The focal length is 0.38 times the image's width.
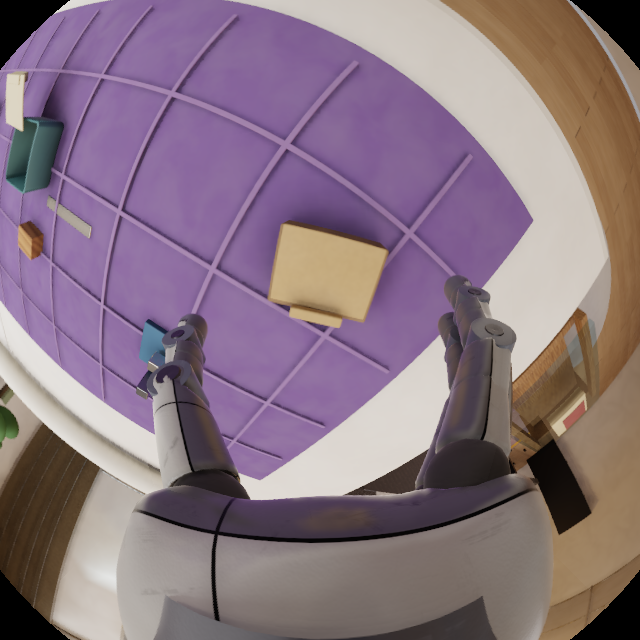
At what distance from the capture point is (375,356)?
0.290 m

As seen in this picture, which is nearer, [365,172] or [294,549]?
[294,549]

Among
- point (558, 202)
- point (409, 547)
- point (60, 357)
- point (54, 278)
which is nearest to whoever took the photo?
point (409, 547)

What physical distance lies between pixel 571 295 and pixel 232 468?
0.501 metres

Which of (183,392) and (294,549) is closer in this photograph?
(294,549)

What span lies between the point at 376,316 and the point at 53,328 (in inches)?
22.84

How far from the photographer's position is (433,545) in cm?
1.9

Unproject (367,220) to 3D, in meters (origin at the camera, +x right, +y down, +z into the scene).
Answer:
(0.044, -0.092, 0.212)

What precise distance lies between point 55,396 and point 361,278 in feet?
3.030

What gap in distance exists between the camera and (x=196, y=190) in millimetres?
192

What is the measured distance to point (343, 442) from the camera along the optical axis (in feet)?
1.330

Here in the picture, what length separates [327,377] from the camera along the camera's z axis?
30.6cm

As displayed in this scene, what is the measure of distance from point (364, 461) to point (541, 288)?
1.499 feet

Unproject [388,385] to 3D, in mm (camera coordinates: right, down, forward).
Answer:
(98, 94, 332)

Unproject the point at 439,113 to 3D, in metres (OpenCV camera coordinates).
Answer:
(0.113, -0.195, 0.153)

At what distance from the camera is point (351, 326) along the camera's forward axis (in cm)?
26.9

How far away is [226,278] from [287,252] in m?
0.083

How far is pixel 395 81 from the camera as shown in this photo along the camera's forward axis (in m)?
0.140

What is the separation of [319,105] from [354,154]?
0.056 metres

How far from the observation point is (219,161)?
18.0cm

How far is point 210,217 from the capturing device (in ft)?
0.679

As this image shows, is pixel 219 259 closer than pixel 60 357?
Yes

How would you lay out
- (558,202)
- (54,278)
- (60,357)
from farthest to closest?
(60,357) → (54,278) → (558,202)
